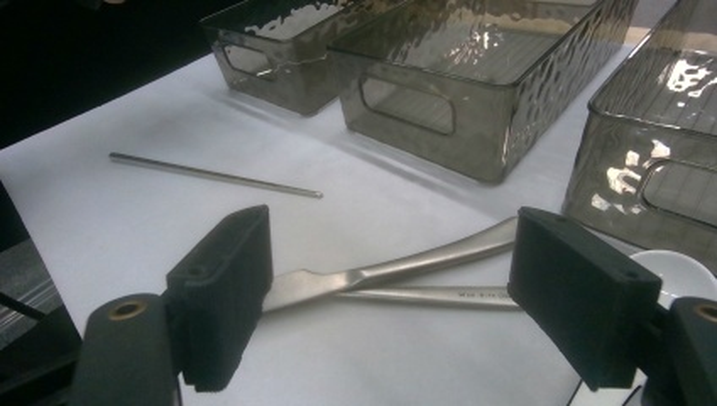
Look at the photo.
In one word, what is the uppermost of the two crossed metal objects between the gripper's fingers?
Knife
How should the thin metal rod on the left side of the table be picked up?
Grip it gently near its middle.
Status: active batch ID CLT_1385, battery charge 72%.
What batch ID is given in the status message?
The active batch ID is CLT_1385.
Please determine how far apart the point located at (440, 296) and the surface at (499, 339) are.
3.5cm
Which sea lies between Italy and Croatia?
The Adriatic Sea
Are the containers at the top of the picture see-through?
Yes, the containers are see-through.
